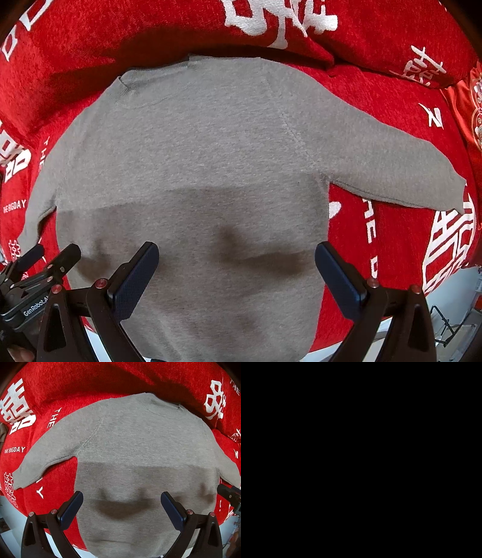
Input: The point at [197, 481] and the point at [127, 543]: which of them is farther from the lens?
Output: I think the point at [197, 481].
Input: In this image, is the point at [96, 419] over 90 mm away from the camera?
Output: yes
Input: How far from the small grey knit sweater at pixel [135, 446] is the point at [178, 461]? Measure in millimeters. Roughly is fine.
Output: roughly 114 mm
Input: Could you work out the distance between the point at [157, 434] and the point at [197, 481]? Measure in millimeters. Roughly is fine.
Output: Somewhere around 173 mm.
